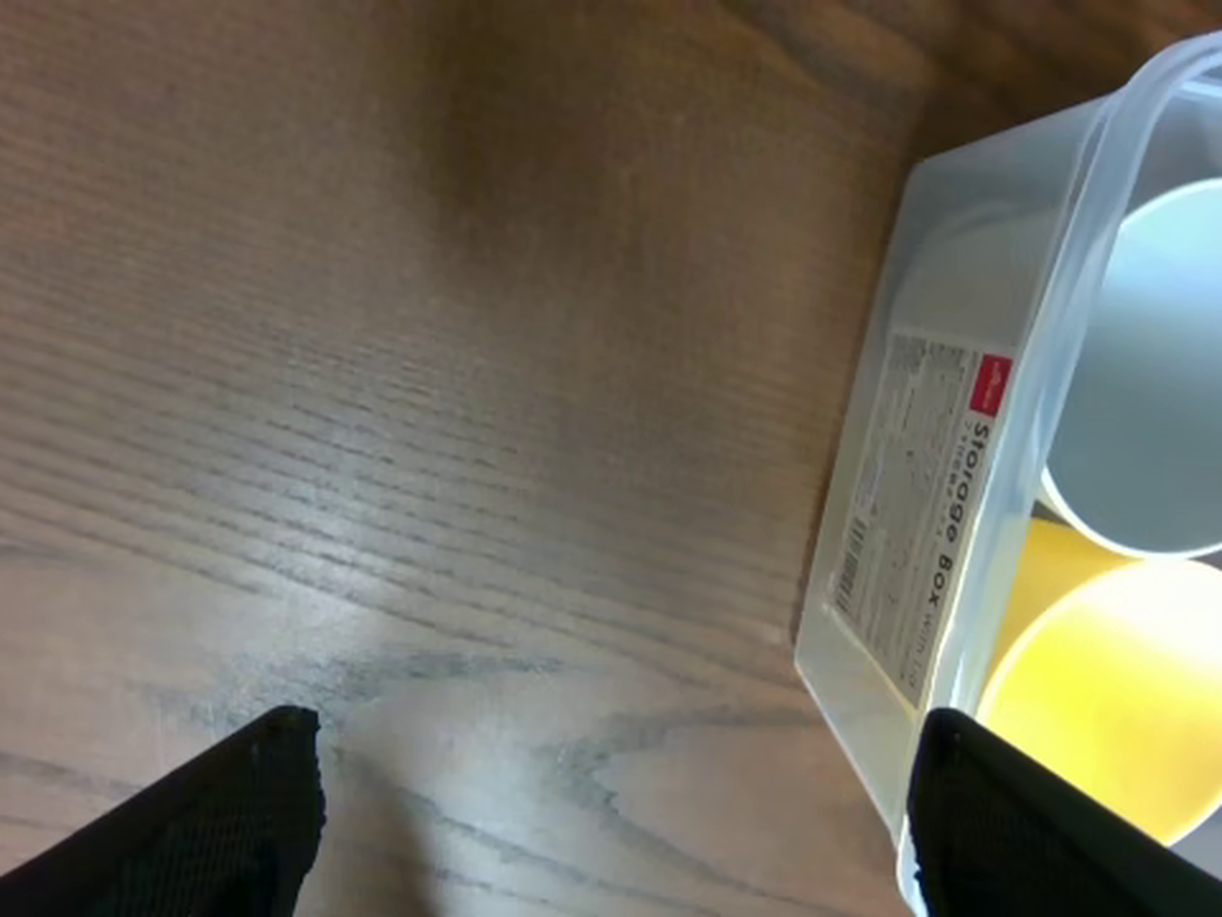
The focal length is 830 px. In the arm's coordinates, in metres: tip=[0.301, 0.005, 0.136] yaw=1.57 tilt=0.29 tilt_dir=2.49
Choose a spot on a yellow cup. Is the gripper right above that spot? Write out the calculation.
Yellow cup: pixel (1134, 671)
Where the gripper would land: (513, 460)
Error right in the image ~ 0.146 m
Error up in the image ~ -0.041 m
Image right, in the arm's axes = (cos(yaw), sin(yaw)) = (cos(1.57), sin(1.57)) = (0.001, 1.000)
Image up, in the arm's axes = (-sin(yaw), cos(yaw)) = (-1.000, 0.001)
Move = error right * image right + error up * image up = 0.146 * (0.001, 1.000) + (-0.041) * (-1.000, 0.001) = (0.041, 0.146) m
Goal = tip + move = (0.301, 0.005) + (0.041, 0.146) = (0.342, 0.151) m
Length of the move = sqrt(0.041**2 + 0.146**2) = 0.152 m
Lined up (within 0.02 m)? 0.152 >= 0.02, so no
